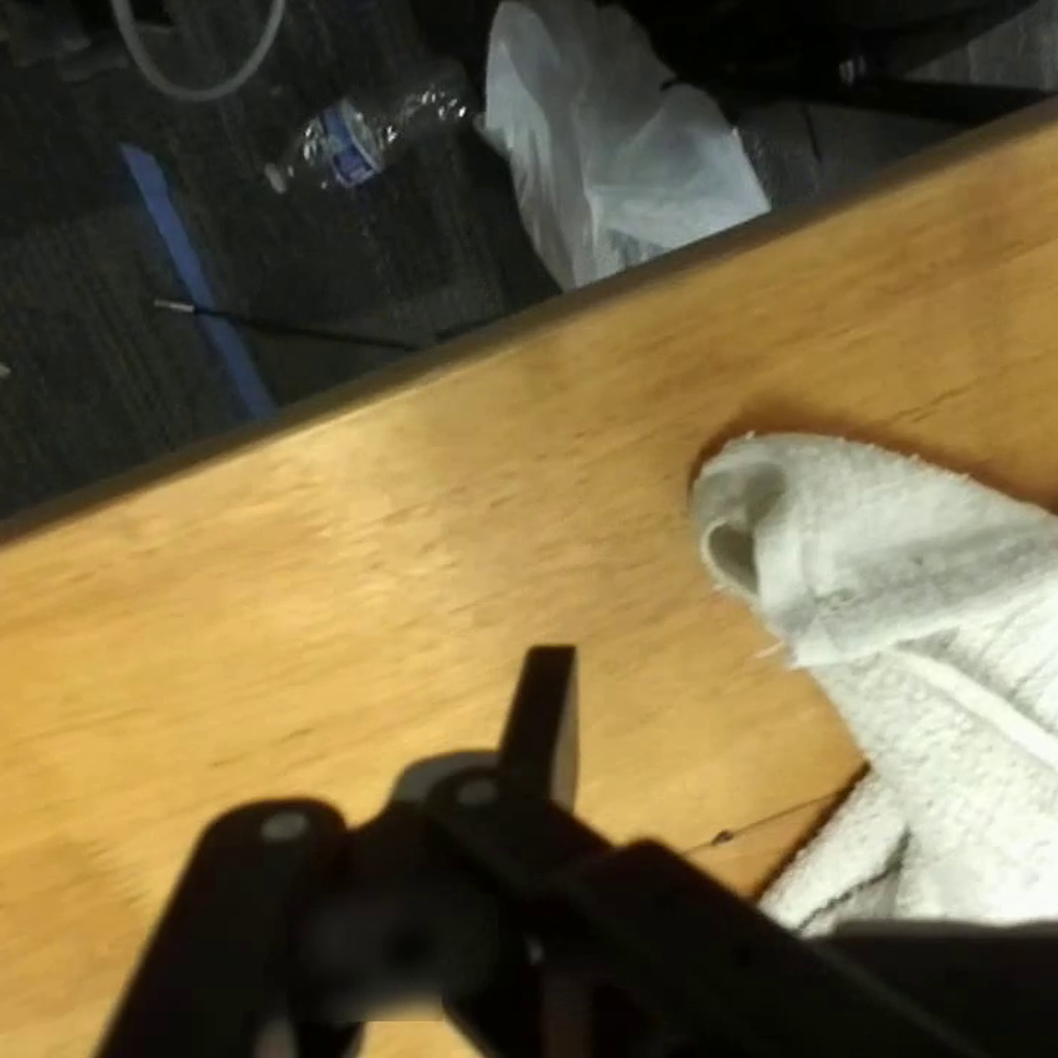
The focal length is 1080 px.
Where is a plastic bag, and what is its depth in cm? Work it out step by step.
Position in the image: (634, 174)
Endpoints: (510, 163), (682, 85)
Size in the image = √((682 - 510)² + (163 - 85)²) = 189 px
True size ≈ 17.0 cm
Distance = focal length × true size / size in the image = 1080 × 17.0 / 189 = 97.1 cm
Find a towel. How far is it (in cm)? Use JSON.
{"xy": [979, 619], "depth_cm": 26.1}
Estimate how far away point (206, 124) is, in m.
1.083
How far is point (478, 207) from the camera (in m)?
1.169
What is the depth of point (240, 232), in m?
1.130
